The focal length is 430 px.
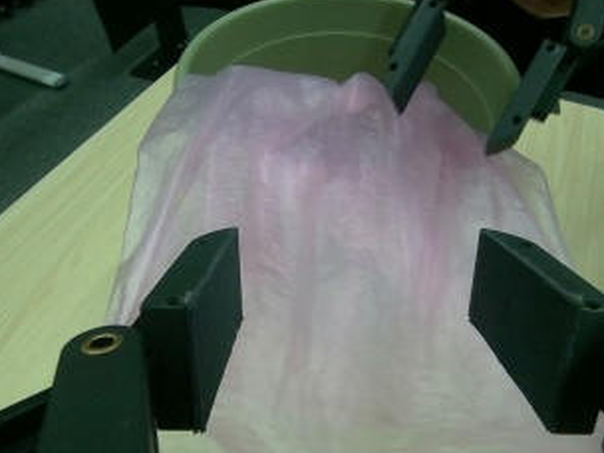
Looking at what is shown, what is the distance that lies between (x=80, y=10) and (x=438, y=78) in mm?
2413

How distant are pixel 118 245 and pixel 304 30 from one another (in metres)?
0.269

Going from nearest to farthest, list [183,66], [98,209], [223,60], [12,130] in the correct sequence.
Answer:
[183,66]
[223,60]
[98,209]
[12,130]

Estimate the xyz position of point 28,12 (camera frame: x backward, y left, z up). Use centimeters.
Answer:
(-218.5, 134.7, 105.6)

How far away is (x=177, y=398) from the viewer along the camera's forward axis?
73 mm

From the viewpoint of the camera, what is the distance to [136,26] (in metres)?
1.625

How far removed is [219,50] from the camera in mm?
317

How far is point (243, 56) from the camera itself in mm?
337

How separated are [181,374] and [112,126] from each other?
0.549 metres

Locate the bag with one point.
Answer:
(336,213)

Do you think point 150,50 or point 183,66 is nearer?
point 183,66

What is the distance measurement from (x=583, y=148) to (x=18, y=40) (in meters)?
2.353

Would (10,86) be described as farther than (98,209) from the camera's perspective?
Yes

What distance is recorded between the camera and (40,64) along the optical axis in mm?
1897

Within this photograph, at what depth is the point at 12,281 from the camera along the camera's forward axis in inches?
16.17

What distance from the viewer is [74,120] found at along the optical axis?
1648 millimetres

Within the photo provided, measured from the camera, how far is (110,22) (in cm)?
152.3

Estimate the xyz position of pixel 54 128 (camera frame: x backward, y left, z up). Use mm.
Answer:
(-1622, 908, 362)
